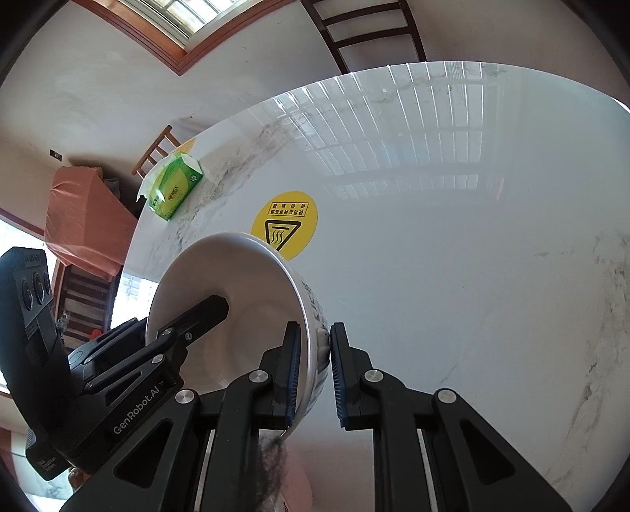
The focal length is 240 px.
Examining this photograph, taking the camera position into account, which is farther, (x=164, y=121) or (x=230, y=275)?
(x=164, y=121)

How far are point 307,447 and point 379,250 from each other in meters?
0.210

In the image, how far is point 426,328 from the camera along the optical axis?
7.22 inches

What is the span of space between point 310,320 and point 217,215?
0.336 meters

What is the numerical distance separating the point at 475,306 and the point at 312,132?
1.036 ft

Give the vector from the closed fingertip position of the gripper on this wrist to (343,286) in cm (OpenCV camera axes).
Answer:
(2.7, -1.8, 10.2)

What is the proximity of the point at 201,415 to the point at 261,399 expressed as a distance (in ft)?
0.070

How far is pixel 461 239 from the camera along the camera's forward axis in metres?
0.189

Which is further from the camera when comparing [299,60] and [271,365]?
[299,60]

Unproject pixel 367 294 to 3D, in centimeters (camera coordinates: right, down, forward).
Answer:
(4.9, 2.5, 21.8)

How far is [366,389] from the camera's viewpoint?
0.243ft

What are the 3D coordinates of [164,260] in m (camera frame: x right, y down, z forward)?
(-0.304, -0.016, 0.426)

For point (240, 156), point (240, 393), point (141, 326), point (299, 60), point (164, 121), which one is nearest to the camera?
point (240, 393)

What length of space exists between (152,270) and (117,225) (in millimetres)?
1928

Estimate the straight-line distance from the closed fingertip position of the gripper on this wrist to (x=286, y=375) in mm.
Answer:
51

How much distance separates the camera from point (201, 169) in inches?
18.36

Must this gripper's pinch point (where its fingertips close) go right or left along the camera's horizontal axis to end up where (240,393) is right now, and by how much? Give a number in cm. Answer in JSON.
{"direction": "left", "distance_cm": 2.5}

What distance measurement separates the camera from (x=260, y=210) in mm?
321

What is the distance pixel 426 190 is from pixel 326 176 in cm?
12.3

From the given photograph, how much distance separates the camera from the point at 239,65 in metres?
0.755

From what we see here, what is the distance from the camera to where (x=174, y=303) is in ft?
0.459

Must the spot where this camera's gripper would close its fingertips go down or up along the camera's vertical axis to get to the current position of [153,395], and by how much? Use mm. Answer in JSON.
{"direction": "down", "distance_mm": 20}

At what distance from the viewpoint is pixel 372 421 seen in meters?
0.065

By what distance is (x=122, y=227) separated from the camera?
171.2 cm

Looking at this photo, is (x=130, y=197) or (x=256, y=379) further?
(x=130, y=197)

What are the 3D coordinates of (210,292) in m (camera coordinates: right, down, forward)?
(-0.069, 0.016, 0.150)

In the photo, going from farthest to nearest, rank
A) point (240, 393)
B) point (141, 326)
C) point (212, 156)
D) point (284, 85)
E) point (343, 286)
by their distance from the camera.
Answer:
1. point (284, 85)
2. point (212, 156)
3. point (343, 286)
4. point (141, 326)
5. point (240, 393)
